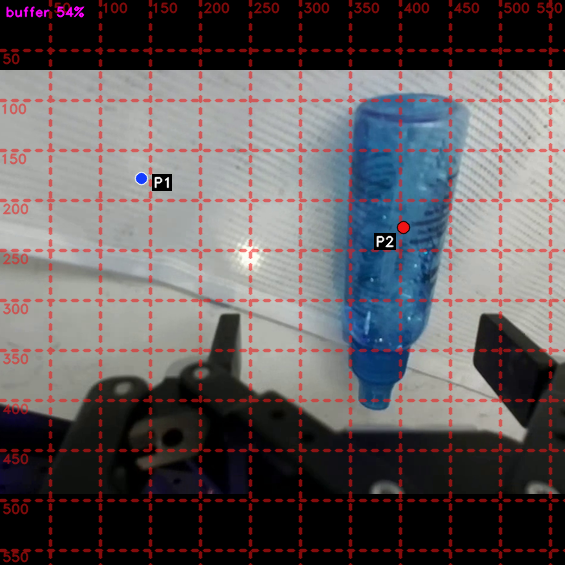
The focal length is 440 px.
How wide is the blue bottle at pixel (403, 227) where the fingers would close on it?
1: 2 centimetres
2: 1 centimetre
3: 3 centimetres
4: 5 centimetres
3: 3 centimetres
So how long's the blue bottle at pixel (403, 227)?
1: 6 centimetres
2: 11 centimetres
2: 11 centimetres
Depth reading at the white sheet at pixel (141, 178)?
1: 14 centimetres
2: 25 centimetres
1: 14 centimetres
